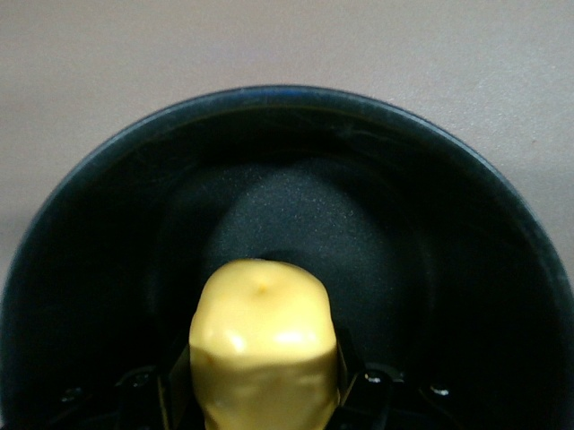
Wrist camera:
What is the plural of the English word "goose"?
Geese
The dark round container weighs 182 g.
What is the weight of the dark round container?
182 g
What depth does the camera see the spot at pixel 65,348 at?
Approx. 12.2 centimetres.
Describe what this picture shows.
A smooth yellow rounded item sits between black gripper parts above a dark round container on a plain greyish surface.
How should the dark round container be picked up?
Grip it gently by the rim, keeping it level.
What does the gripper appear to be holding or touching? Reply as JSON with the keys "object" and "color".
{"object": "smooth, rounded, glossy item", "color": "yellow"}
